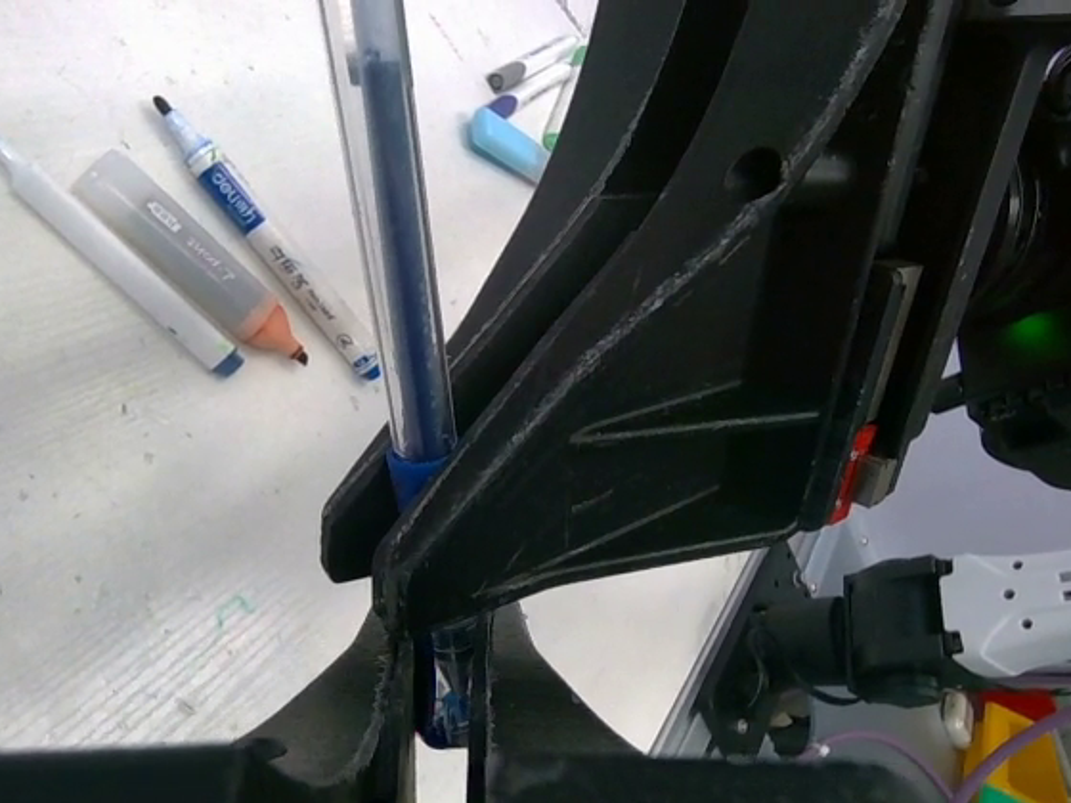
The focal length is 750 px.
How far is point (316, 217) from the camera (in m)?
0.341
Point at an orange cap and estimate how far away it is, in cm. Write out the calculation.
Location: (274, 335)
Opposite edges: (263, 323), (307, 360)
Span in the image = √((307 - 263)² + (360 - 323)²) = 57 px
Physical span ≈ 2.3 cm
Depth = focal length · physical span / span in the image = 750 · 2.3 / 57 = 30.3 cm
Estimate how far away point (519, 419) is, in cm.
10.3
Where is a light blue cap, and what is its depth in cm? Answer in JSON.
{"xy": [496, 138], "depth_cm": 43.2}
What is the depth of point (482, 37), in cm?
46.9
